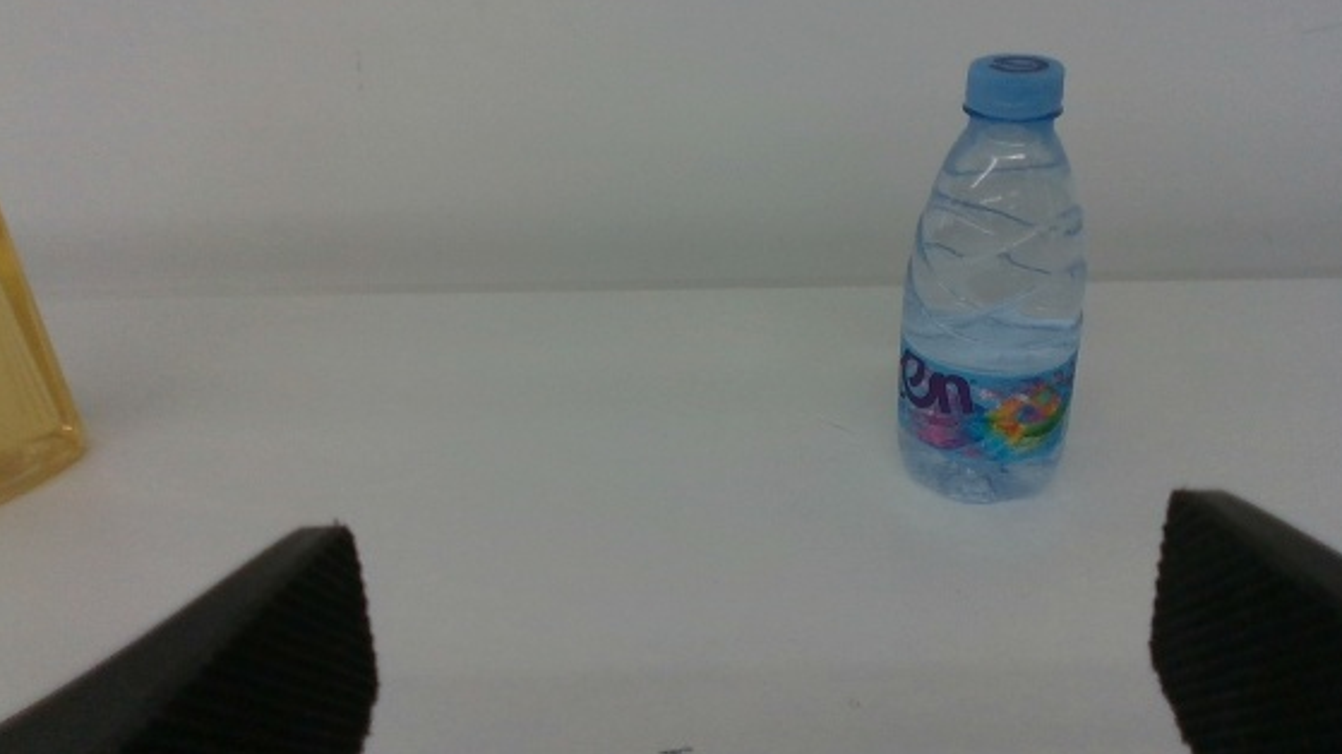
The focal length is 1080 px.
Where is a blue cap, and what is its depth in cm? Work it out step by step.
Pixel: (1016, 82)
Endpoints: (968, 87), (1062, 87)
Size in pixels = 1062 - 968 = 94 px
Actual size ~ 3.0 cm
Distance = focal length * actual size / size in pixels = 1080 * 3.0 / 94 = 34.5 cm
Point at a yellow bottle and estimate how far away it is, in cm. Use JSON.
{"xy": [18, 419], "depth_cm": 45.3}
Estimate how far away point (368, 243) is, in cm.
65.1
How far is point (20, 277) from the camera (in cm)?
44.7
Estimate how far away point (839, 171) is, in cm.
63.5
